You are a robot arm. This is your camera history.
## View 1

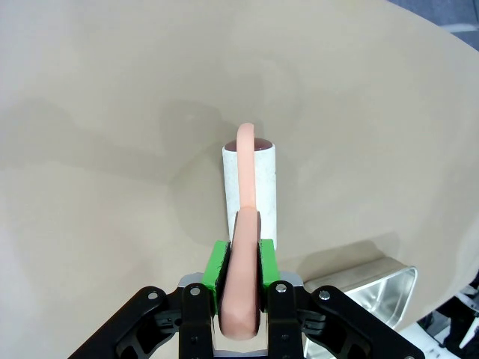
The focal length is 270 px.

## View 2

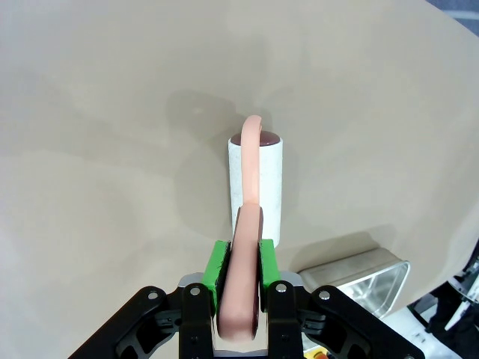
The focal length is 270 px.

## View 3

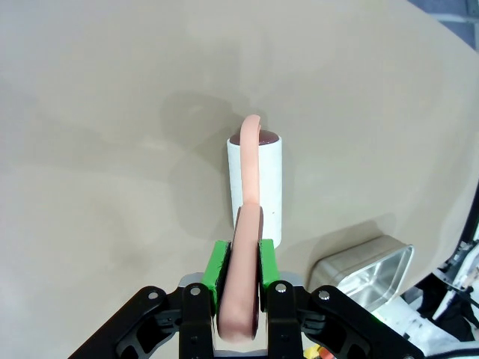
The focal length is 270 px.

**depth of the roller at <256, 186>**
18.9 centimetres.

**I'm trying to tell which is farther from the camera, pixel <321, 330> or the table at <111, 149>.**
The table at <111, 149>.

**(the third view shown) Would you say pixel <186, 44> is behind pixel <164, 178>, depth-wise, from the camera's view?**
Nope.

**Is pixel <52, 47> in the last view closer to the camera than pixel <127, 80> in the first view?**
Yep.

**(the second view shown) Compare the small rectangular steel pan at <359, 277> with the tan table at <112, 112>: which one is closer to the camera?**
The tan table.

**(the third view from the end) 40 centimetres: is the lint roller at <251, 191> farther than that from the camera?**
Nope.

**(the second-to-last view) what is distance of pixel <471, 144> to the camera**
37.6 centimetres.

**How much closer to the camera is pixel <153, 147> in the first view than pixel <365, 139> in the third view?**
7.6 centimetres.

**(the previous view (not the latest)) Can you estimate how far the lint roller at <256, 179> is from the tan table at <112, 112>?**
12.6 centimetres.

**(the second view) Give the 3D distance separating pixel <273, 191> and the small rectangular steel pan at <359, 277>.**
18.2 centimetres.

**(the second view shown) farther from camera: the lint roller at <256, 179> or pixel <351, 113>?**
Pixel <351, 113>.

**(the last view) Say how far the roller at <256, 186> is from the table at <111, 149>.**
11.6 centimetres.

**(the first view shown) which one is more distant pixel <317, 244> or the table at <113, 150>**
Pixel <317, 244>.

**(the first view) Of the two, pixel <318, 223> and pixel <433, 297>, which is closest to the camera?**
Pixel <318, 223>.

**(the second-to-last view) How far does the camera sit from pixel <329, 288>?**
10.3 centimetres.

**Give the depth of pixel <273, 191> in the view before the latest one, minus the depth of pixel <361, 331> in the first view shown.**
13.1 centimetres.

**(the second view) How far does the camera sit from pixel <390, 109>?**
28.1 centimetres.

